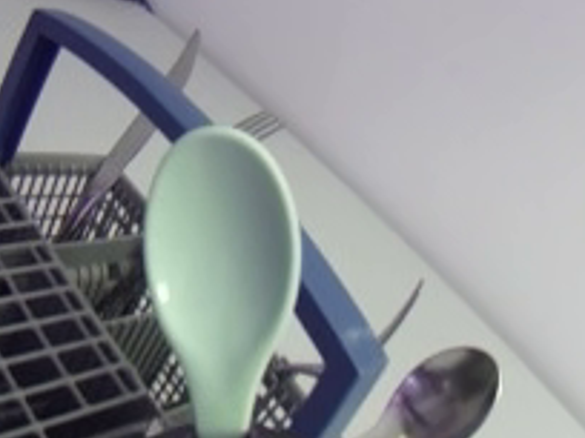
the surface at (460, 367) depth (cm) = 26.0
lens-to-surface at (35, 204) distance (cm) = 34.2
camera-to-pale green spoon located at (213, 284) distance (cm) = 10.1
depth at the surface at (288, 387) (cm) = 28.0
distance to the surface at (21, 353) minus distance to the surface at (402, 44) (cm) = -55.0
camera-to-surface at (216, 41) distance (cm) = 95.7
